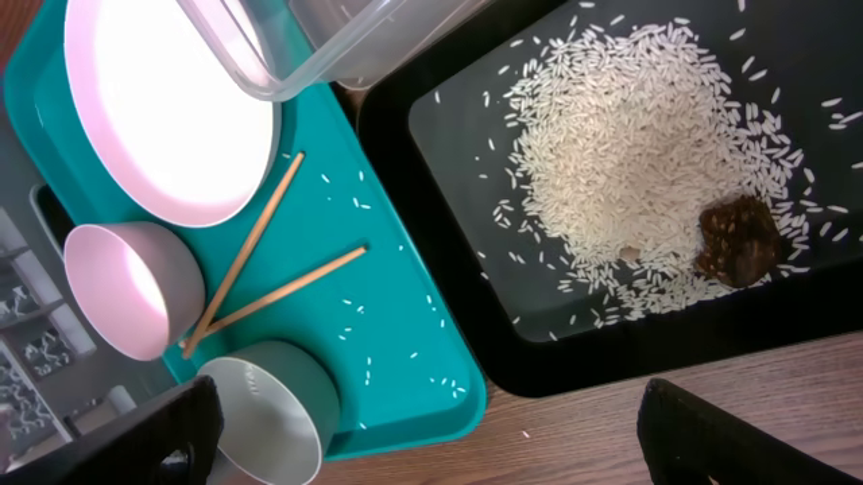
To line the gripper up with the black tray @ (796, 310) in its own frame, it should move 17.5 centimeters right and 4.5 centimeters down.
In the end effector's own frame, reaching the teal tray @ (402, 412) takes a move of 2.0 centimeters left, 18.6 centimeters down and 17.6 centimeters forward.
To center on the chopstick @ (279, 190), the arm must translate left.
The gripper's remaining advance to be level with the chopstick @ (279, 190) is 21.5 centimeters.
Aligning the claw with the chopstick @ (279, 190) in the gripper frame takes 10.3 centimeters left and 2.2 centimeters down.
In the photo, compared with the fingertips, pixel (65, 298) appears higher.
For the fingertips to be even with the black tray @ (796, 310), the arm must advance 10.4 centimeters.
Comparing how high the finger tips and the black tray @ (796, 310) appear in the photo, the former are lower.
